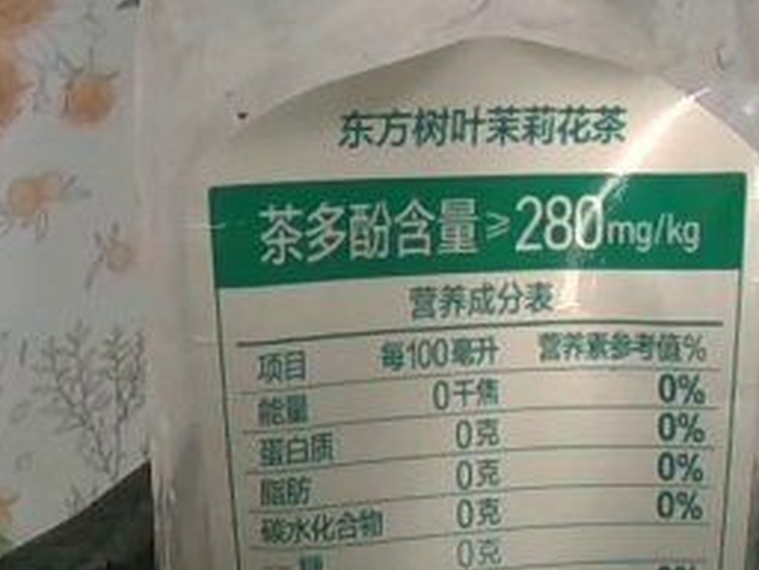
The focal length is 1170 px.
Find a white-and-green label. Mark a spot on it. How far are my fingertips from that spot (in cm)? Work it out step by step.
Where the fingertips would meet: at (461, 458), depth ≈ 14.9 cm
White-and-green label: at (484, 295), depth ≈ 8.5 cm
Ahead = object depth - fingertip depth = 8.5 - 14.9 = -6.4 cm
Right of the fingertips ≈ 0.1 cm
Down from the fingertips ≈ -2.0 cm
Total distance = sqrt(ahead^2 + right^2 + down^2) = sqrt((-6.4)^2 + 0.1^2 + (-2.0)^2) = 6.7 cm
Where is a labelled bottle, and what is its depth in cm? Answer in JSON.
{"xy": [511, 87], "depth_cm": 8.2}
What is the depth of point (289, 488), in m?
0.087
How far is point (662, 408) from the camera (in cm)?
9.0
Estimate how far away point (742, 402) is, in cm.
9.2
